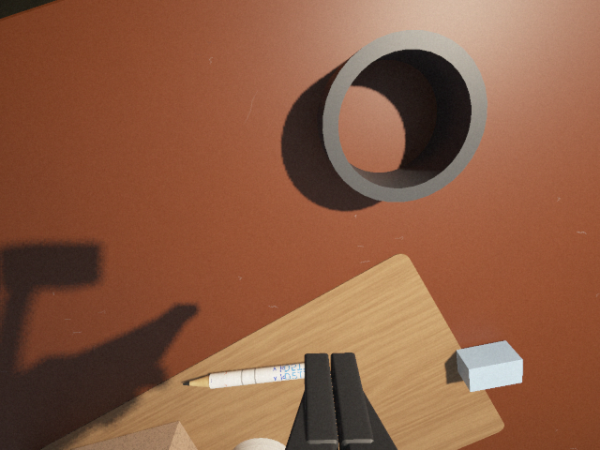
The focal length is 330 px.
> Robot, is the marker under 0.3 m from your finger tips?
Yes
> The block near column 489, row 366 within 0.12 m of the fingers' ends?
No
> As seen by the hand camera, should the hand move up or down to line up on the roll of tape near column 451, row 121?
Up
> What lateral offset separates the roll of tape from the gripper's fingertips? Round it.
Right by 0.09 m
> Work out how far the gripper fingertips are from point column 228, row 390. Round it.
About 0.25 m
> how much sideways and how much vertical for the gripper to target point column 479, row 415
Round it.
Right by 0.17 m / down by 0.22 m
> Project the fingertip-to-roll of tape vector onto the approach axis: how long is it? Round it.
About 0.14 m
